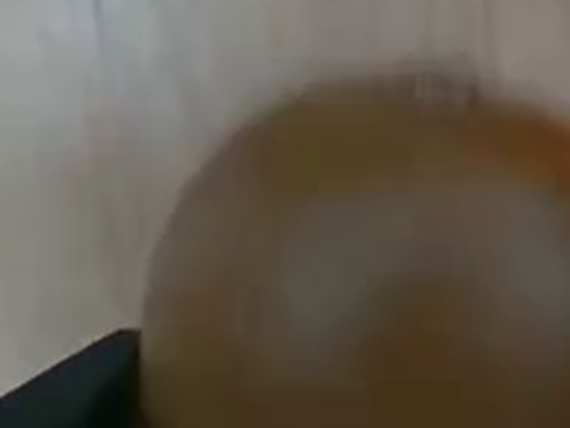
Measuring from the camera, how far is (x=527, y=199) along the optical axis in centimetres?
8.7

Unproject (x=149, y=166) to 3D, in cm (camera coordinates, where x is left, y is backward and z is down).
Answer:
(1.6, -11.4, -0.6)

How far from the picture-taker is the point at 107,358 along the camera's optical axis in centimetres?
9.8

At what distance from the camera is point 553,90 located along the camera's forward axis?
11.2cm

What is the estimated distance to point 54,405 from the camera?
85 millimetres

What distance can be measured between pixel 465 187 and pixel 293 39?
0.033 metres

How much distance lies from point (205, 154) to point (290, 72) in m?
0.014

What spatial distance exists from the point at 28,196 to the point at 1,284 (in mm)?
12

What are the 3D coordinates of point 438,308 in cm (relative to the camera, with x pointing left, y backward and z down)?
(-1.4, -8.4, 0.8)

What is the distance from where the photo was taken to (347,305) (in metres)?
0.085

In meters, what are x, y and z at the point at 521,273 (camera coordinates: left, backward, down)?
(-0.021, -0.084, 0.005)

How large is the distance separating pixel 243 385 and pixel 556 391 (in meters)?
0.028

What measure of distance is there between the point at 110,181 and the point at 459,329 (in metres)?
0.049

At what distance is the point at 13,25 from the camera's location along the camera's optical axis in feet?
0.362

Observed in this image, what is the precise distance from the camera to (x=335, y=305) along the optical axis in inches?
3.34

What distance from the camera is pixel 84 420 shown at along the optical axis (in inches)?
3.34

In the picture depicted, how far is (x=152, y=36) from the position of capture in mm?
111
